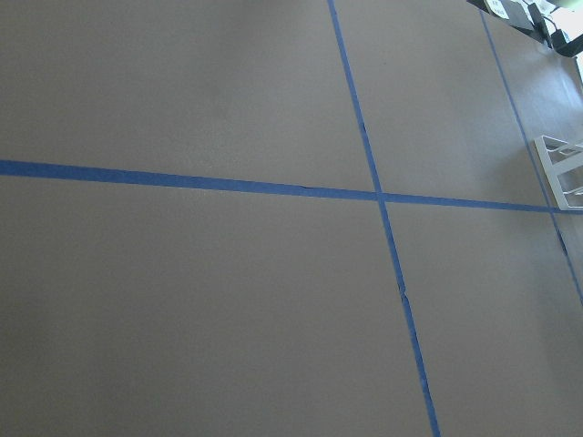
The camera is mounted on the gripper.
- Next, the distance between pixel (313,167) and pixel (553,83). (Unit: centimeters) Reply in plain English.
- The distance is about 76.0 cm.
- Can you tell how far pixel (51,112) is from the camera? (Unit: centimeters) Reply in plain English.
- I'd estimate 28.1 cm.
- Relative to the camera, is pixel (313,167) farther off than pixel (7,118)?
- Yes.
- is the camera less than 20 cm away from pixel (120,251)
- No.
- Next: pixel (152,335) or pixel (534,25), which is closer to the camera? Reply in plain English.
- It's pixel (152,335).
- What distance separates pixel (553,83) from the camera? (Unit: centimeters) Reply in plain English.
- Somewhere near 89.0 cm.
- In the actual world, pixel (51,112) is how far from pixel (152,335)? (Unit: centimeters) Reply in plain English.
- approx 16.2 cm
